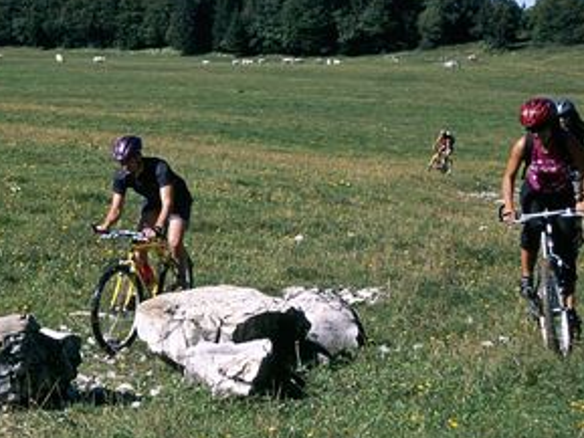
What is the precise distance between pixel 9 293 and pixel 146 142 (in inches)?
1054

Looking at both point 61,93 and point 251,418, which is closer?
point 251,418

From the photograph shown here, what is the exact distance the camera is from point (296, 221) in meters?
21.9

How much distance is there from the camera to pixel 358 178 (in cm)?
3168

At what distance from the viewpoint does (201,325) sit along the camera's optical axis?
10.7 metres

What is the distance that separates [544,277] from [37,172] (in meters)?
18.3

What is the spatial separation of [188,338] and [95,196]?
1316 cm

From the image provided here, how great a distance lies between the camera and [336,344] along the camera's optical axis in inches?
452

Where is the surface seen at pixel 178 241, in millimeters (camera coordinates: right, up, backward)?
(-1469, -291, -12505)

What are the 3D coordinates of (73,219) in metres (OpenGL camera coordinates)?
(-4.66, -0.01, -20.33)

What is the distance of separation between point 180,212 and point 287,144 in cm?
3351

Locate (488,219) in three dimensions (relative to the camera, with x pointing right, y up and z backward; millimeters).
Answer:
(4826, 20, -25003)

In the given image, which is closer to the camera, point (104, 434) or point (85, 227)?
point (104, 434)

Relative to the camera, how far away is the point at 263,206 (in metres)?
23.6

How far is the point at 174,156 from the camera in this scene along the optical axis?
34.7m

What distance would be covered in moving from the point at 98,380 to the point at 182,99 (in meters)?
60.4

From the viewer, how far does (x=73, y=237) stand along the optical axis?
1845 cm

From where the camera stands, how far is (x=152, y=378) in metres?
10.8

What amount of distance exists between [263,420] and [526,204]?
4.62 m

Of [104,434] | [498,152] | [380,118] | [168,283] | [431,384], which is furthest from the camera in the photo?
[380,118]

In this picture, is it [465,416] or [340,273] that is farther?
[340,273]

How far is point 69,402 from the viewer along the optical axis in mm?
9701

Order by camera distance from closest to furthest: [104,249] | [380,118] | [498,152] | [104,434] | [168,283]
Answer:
[104,434]
[168,283]
[104,249]
[498,152]
[380,118]
